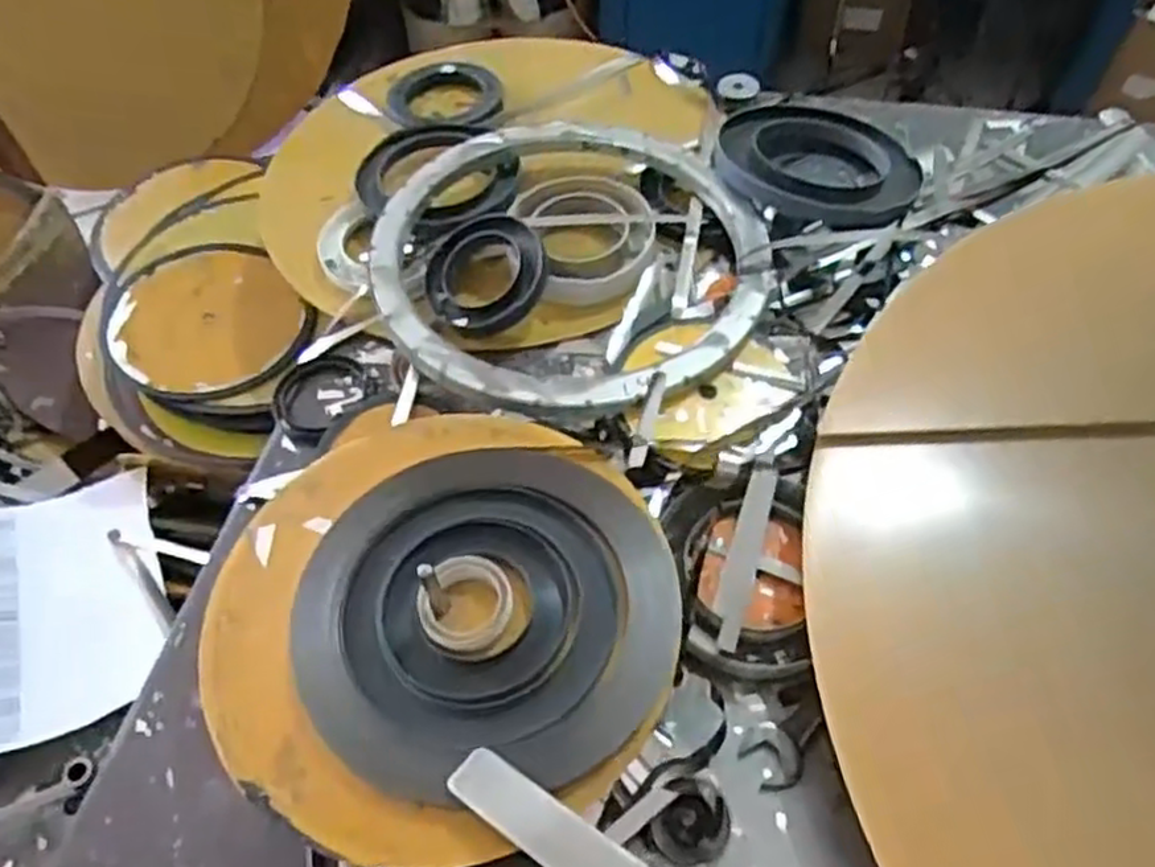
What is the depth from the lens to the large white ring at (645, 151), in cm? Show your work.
Opposite edges: (368, 271), (774, 271)
Actual size across the line of sight ≈ 34.9 cm
Apparent size = 774 - 368 = 406 px
Focal length ≈ 890 px
Depth = focal length · actual size / apparent size = 890 · 34.9 / 406 = 76.5 cm
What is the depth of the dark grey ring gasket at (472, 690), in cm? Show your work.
Opposite edges: (290, 627), (681, 627)
Actual size across the line of sight ≈ 24.4 cm
Apparent size = 681 - 290 = 391 px
Depth = focal length · actual size / apparent size = 890 · 24.4 / 391 = 55.5 cm
